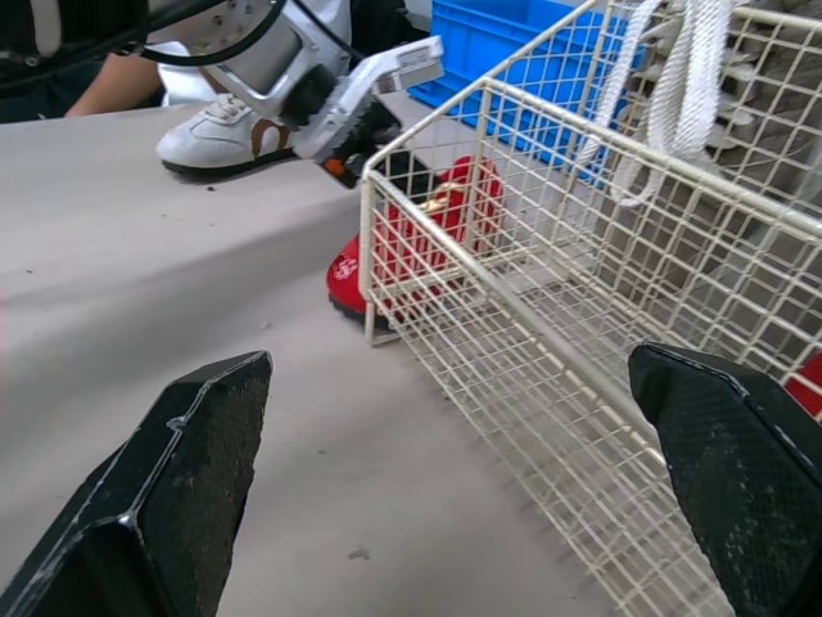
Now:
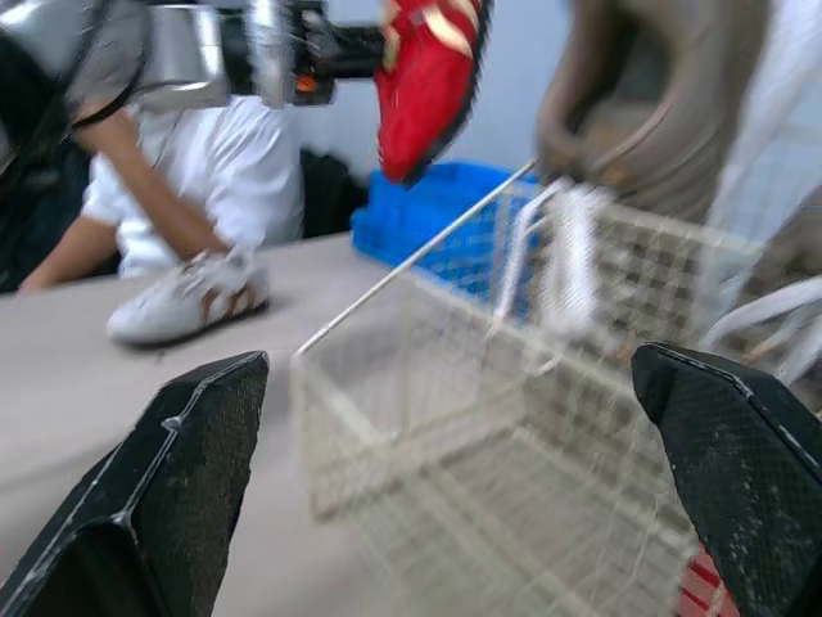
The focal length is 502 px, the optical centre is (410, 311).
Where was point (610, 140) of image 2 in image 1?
out of view
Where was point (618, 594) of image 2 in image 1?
hidden
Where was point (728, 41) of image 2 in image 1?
out of view
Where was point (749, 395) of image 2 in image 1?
on the gripper
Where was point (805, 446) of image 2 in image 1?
on the gripper
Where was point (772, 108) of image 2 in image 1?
out of view
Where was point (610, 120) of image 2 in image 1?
out of view
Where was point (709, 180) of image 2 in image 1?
out of view
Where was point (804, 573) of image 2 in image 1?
on the gripper
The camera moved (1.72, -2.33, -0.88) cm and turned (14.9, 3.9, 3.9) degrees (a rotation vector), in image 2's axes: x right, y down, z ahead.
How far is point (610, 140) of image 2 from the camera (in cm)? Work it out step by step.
Match in image 1: out of view, so can't triangulate
Depth by eye ≈ 22.7 cm
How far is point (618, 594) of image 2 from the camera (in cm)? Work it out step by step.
Match in image 1: hidden, so can't triangulate
Depth by eye ≈ 24.9 cm
